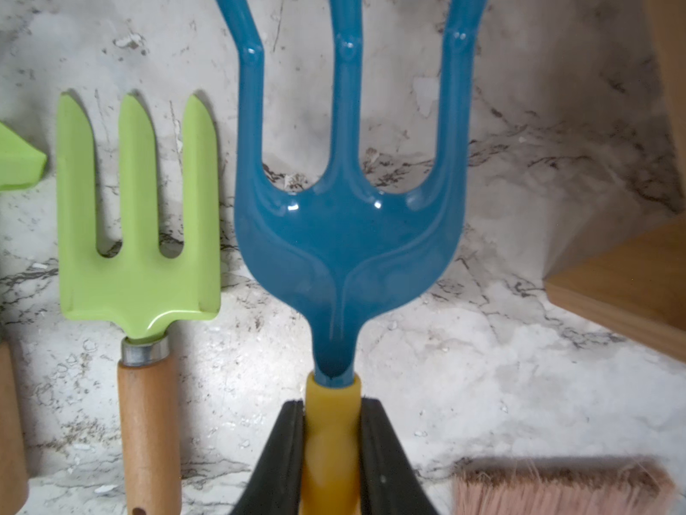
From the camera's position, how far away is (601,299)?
12.3 cm

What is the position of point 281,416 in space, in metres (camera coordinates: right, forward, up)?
(-0.018, 0.085, -0.044)

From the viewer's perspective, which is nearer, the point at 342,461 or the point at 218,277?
the point at 342,461

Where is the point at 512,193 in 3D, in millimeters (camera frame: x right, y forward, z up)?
(79, 143, 28)

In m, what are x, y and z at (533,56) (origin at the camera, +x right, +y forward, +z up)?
(0.083, 0.133, 0.083)

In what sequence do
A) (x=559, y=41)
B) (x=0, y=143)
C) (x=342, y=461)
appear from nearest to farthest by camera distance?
(x=342, y=461)
(x=0, y=143)
(x=559, y=41)

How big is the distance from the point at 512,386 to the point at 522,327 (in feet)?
0.103

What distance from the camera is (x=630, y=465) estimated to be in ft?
0.579

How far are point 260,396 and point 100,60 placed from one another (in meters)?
0.160

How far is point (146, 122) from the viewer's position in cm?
11.7

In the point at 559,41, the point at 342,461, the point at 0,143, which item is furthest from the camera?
the point at 559,41

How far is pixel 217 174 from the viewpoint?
0.127 m

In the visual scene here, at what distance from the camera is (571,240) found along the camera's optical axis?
0.493ft

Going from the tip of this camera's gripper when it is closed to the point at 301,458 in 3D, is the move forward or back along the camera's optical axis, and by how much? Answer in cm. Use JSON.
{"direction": "back", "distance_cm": 1.8}

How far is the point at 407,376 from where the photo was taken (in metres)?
0.155

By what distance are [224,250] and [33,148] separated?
85 millimetres

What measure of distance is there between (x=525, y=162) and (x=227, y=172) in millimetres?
138

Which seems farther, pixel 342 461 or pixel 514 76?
pixel 514 76

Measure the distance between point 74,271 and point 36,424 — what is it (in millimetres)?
88

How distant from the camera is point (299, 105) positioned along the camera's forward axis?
0.413ft

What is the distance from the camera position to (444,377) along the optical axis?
0.515 ft

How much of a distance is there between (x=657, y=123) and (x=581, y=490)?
0.178 meters

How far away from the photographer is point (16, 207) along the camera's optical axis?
11.9 cm

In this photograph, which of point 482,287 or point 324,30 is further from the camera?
point 482,287

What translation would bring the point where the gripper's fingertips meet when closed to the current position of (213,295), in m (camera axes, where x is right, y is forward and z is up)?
(-0.052, 0.030, 0.034)

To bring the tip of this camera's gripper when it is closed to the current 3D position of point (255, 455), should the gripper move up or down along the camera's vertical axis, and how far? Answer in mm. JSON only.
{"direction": "down", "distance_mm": 50}

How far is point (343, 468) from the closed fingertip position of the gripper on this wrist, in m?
0.020
